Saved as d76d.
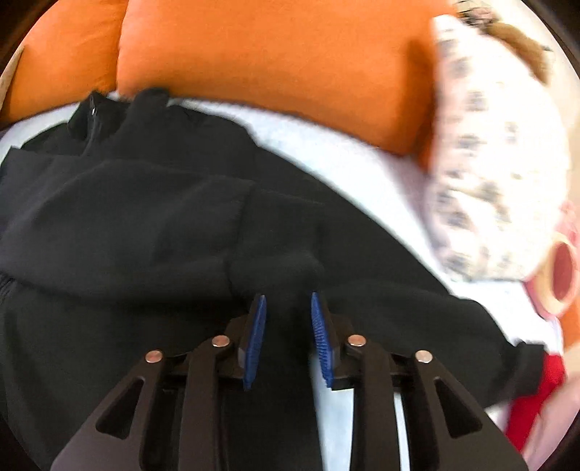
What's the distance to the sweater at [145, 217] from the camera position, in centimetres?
14.1
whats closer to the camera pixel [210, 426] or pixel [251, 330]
pixel [210, 426]
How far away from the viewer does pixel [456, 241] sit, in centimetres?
22.3
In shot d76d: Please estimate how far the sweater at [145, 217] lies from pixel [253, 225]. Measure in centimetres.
8.4
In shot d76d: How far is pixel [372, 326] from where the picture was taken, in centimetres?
14.0
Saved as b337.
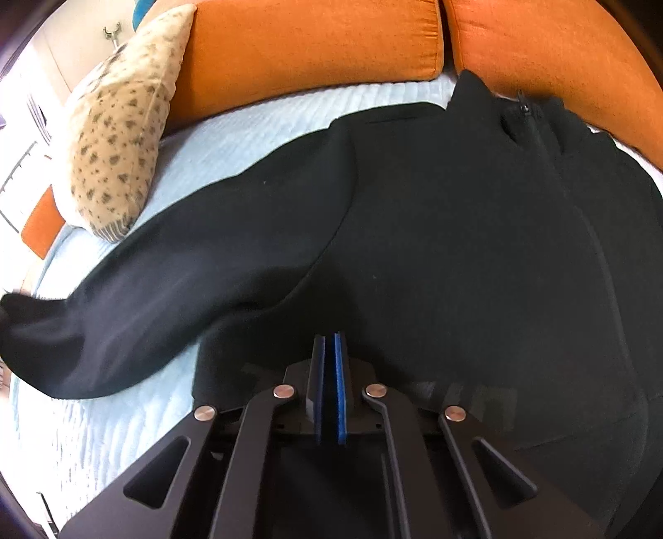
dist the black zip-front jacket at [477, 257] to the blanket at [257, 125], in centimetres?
31.3
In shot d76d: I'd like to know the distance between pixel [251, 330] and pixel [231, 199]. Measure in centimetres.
11.5
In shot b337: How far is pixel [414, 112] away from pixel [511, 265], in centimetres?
19.0
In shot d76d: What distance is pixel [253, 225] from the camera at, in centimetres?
16.2
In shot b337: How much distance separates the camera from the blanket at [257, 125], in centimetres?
29.1
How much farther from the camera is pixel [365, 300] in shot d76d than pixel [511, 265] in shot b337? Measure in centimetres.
3.6
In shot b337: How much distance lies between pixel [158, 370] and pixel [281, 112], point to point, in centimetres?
33.1
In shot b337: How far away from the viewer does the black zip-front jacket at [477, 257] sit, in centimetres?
12.2
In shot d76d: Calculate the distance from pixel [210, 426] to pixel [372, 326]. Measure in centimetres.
12.7
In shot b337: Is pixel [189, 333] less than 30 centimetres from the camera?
Yes.
